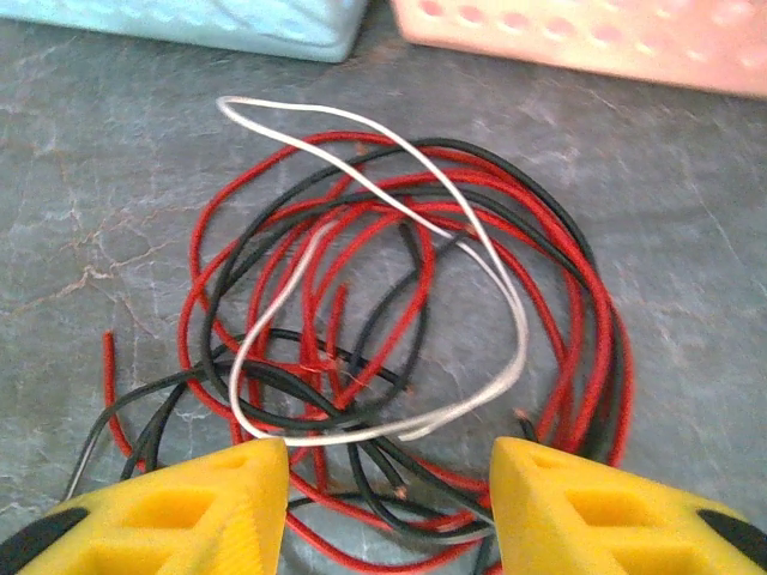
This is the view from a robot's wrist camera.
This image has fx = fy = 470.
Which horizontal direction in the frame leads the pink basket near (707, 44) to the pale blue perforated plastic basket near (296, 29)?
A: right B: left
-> B: left
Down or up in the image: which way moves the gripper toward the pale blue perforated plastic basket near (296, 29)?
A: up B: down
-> A: up
